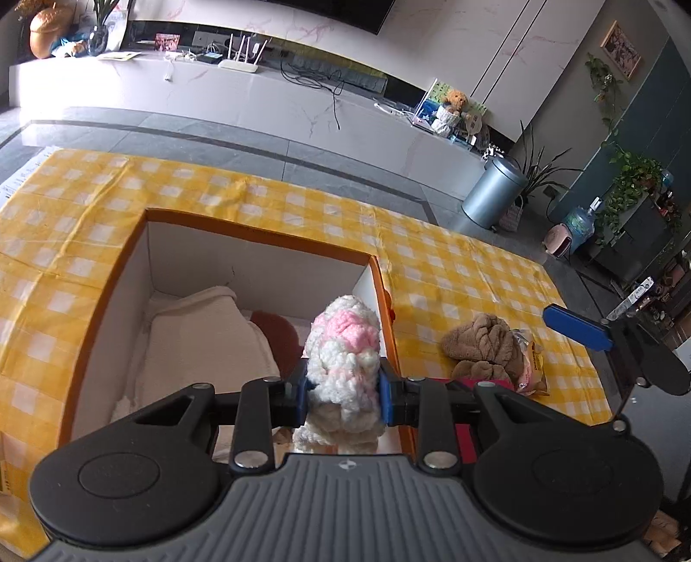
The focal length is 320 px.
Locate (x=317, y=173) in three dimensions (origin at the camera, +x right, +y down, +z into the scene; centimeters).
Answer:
(-13.3, -52.0, 138.9)

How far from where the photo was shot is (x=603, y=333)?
0.153 metres

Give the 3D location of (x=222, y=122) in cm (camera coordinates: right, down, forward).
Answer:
(-62.4, -83.0, 138.0)

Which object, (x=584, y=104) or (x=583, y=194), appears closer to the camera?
(x=584, y=104)

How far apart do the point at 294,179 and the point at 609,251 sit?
275.5 centimetres

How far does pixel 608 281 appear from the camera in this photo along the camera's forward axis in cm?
250.3

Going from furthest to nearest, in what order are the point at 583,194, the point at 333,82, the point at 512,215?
the point at 583,194
the point at 512,215
the point at 333,82

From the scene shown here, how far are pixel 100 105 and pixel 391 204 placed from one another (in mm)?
1656

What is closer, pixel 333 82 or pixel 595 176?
pixel 333 82

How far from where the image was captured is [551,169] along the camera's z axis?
1718mm

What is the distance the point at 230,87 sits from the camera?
1248mm

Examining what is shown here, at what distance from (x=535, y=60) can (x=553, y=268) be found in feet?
4.558

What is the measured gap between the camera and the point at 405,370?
359 millimetres

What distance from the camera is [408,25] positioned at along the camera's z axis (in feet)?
4.089

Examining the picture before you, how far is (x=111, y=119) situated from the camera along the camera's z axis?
1097 millimetres

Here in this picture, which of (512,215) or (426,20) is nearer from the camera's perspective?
(426,20)

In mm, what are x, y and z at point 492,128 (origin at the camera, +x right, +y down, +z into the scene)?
(934, -1025, 1735)

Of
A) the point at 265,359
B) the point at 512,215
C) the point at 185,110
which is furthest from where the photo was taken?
the point at 512,215

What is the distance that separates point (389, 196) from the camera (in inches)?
59.00

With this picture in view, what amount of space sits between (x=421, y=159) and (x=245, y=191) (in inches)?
56.39

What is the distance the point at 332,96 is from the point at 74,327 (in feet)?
4.881

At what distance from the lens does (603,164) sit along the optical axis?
184.3 cm

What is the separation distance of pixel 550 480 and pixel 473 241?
663mm
